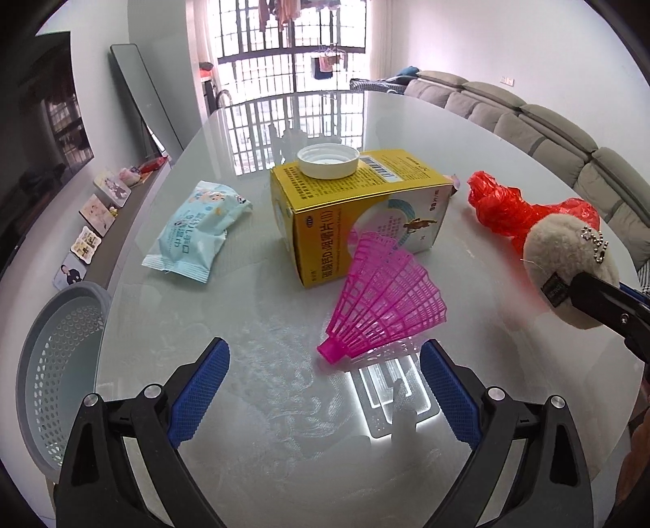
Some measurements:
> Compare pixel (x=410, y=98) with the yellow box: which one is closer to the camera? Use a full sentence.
Checking pixel (x=410, y=98) against the yellow box, the one with less depth is the yellow box.
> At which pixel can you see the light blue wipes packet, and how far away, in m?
(x=199, y=232), 0.181 meters
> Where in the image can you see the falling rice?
I can't find the falling rice in this picture.
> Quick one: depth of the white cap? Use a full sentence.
The camera sees the white cap at a depth of 0.150 meters.
